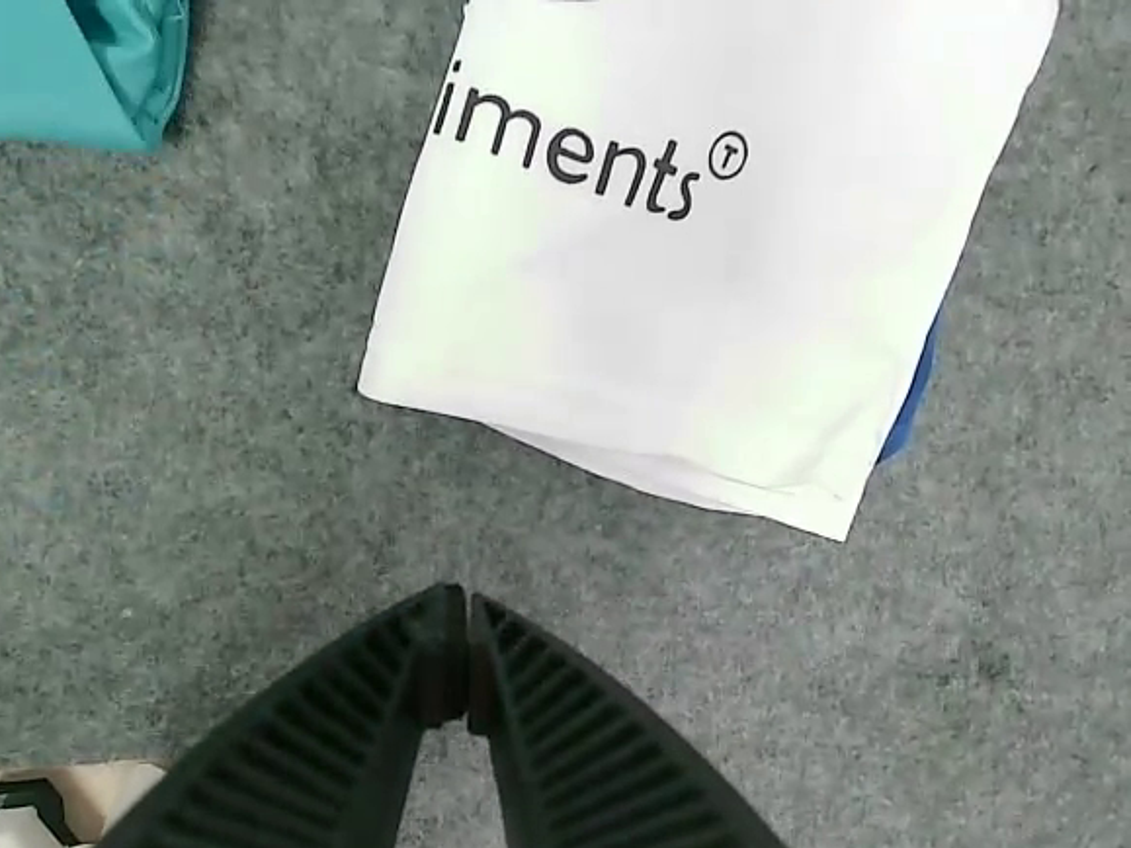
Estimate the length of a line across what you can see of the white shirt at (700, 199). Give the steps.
Real span ~ 14.0 cm
Edges: (429, 115), (951, 278)
Apparent span = sqrt((951 - 429)**2 + (278 - 115)**2) = 547 px
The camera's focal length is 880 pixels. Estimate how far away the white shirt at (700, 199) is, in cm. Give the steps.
Distance from the camera = focal length * real span / apparent span = 880 * 14.0 / 547 = 22.5 cm
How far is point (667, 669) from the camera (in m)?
0.282
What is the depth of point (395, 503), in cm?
25.7
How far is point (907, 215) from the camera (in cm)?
23.0
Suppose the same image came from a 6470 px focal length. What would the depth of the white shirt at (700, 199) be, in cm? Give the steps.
Distance from the camera = focal length * real span / apparent span = 6470 * 14.0 / 547 = 165.6 cm
